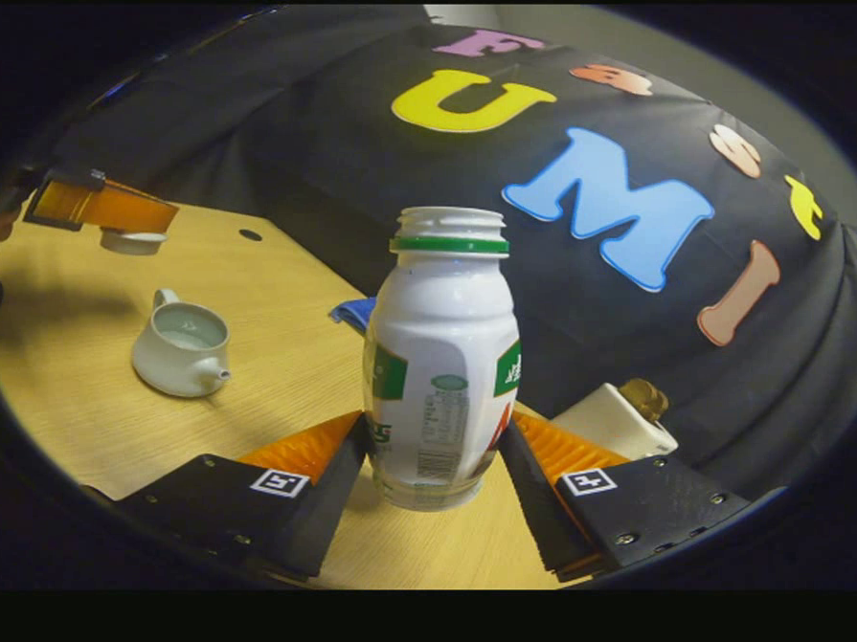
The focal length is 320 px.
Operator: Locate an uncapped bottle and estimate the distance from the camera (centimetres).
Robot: x=440, y=365, 9.8 cm
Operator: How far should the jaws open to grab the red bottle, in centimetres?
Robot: Not in frame
